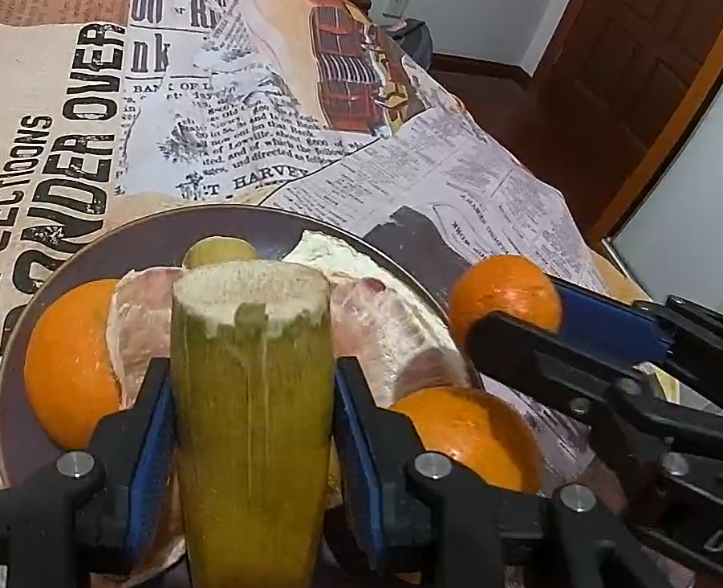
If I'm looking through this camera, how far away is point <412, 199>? About 30.7 cm from the camera.
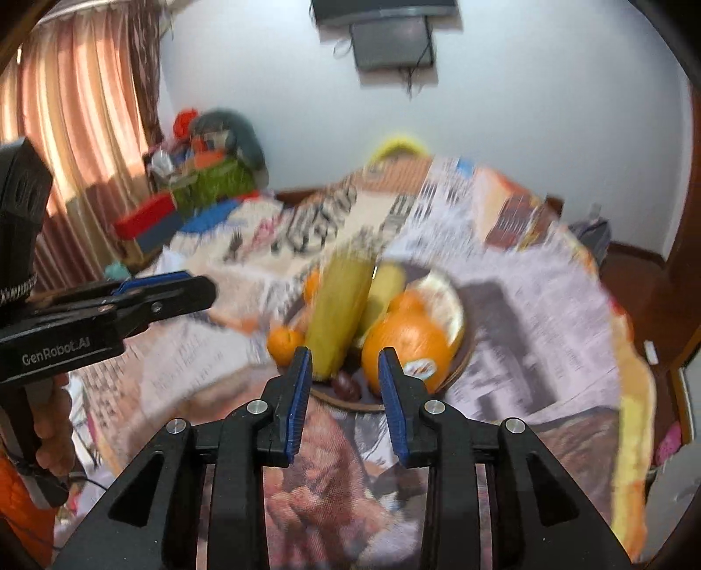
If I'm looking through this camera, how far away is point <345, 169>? About 150.3 cm from the camera.
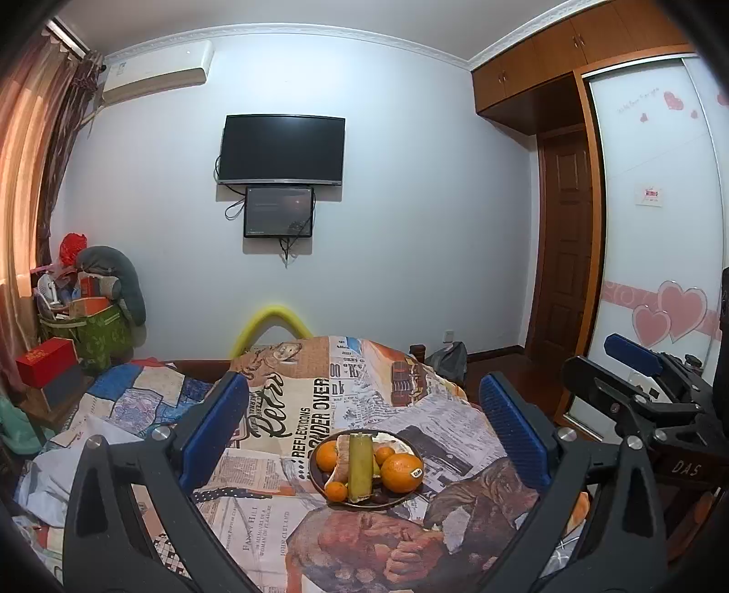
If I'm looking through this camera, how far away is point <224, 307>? About 153.9 cm from the camera.
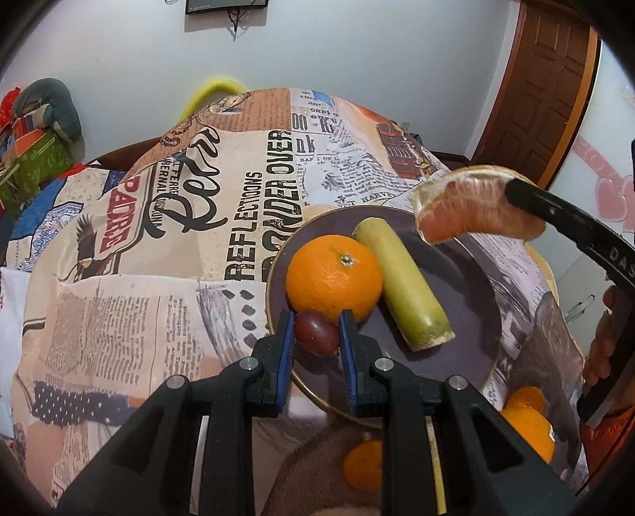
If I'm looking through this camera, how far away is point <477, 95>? About 139.7 cm from the camera.
